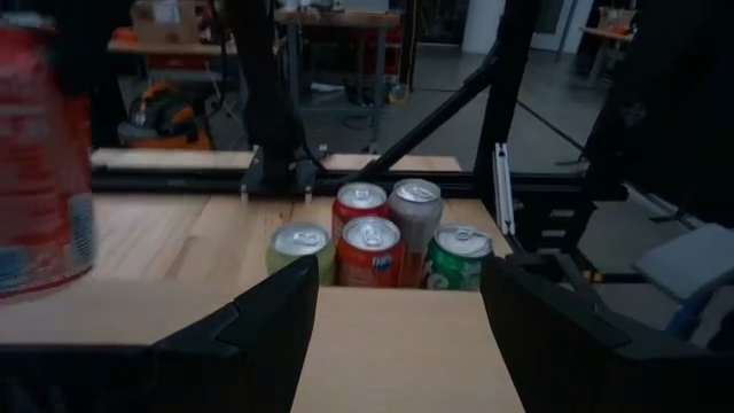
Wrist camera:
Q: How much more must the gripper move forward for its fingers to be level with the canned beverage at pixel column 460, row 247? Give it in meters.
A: 0.211 m
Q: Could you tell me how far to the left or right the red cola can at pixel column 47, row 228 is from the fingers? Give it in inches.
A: left by 6.4 in
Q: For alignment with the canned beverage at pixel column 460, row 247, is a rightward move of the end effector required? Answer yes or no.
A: yes
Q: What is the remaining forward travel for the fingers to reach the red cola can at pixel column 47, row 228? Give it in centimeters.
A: 6.4 cm
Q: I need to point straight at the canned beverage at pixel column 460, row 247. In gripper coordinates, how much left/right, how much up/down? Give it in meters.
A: right by 0.072 m; down by 0.093 m
